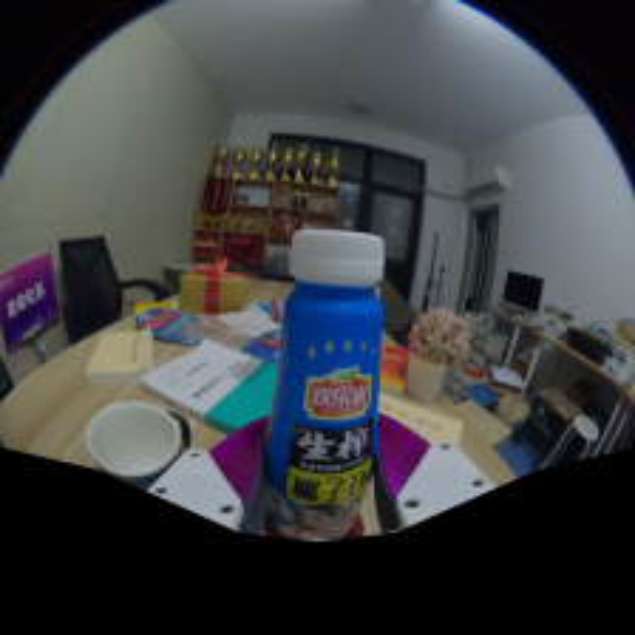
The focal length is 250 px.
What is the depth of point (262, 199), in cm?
292.4
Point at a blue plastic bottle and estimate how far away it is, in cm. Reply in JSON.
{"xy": [333, 369], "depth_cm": 8.9}
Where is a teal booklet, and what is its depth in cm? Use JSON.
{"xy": [239, 389], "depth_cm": 35.3}
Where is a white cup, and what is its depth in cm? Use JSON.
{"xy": [131, 437], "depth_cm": 13.9}
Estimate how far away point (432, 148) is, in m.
2.899
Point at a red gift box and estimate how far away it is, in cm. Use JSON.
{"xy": [208, 287], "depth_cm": 66.1}
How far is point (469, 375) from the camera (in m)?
1.592
